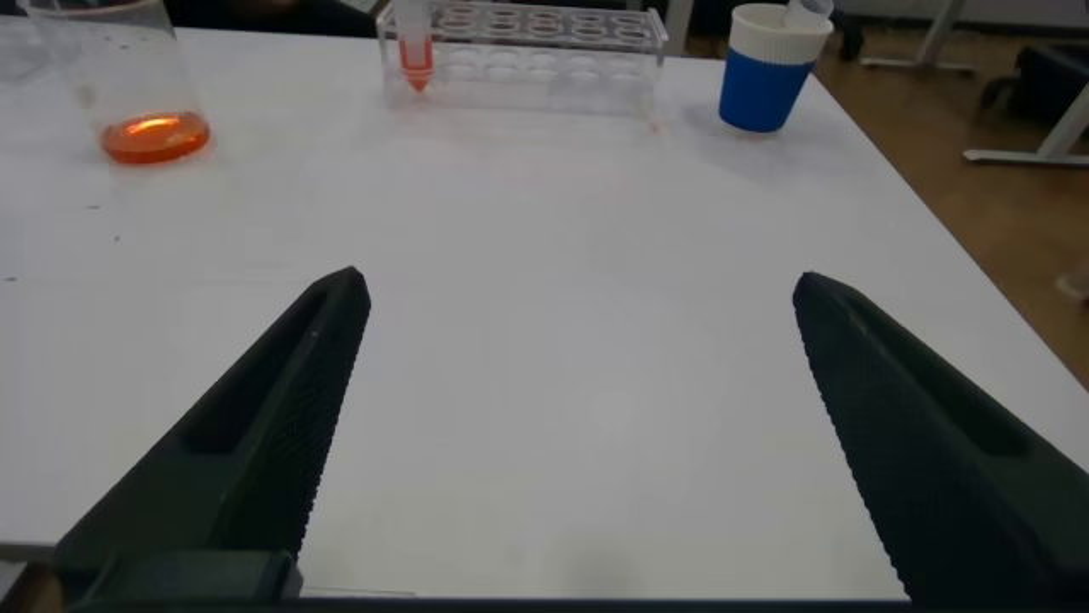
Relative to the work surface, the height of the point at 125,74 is 7 cm.
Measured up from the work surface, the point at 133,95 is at 5 cm.
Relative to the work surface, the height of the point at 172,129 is 2 cm.
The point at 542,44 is 6 cm above the work surface.
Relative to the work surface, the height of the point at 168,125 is 3 cm.
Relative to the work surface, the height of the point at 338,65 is 0 cm.
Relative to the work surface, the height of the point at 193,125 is 2 cm.
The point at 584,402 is 0 cm above the work surface.
